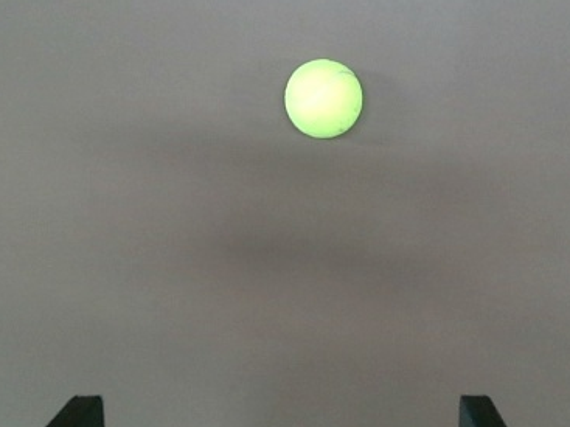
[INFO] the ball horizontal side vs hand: Right
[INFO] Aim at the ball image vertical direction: Up
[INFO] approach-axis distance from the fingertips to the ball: 13.4 inches
